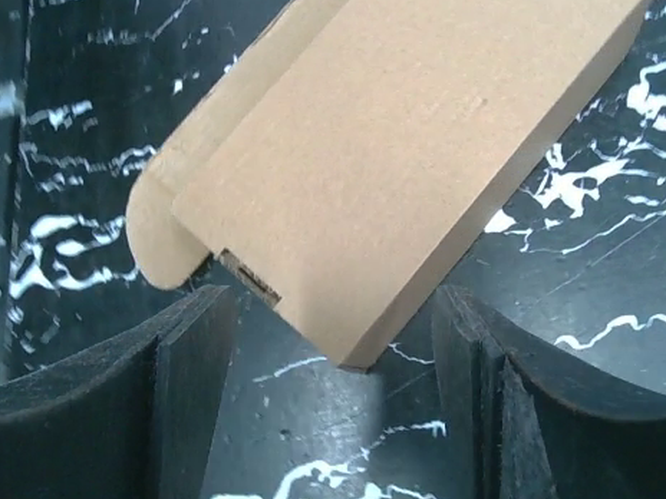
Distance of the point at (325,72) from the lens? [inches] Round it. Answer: 8
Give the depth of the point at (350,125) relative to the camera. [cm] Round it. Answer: 21
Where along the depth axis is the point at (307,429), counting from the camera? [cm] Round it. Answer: 24
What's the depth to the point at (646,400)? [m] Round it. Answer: 0.07
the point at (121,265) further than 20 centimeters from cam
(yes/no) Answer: yes
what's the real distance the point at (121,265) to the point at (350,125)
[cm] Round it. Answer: 14
